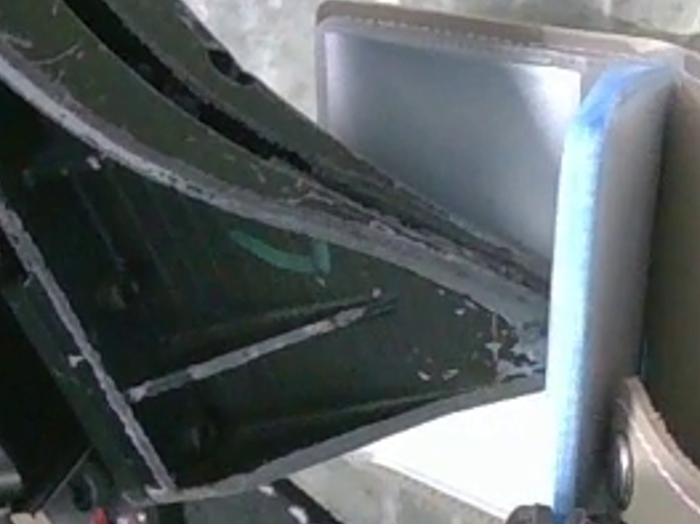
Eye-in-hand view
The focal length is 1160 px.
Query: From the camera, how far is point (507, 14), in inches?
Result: 8.9
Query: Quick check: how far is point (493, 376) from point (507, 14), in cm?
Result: 7.4
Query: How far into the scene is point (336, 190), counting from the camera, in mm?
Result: 193
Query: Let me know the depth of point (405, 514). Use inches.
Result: 11.2
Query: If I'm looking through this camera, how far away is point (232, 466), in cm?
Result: 21.0
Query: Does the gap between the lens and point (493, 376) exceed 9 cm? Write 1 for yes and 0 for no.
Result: 1
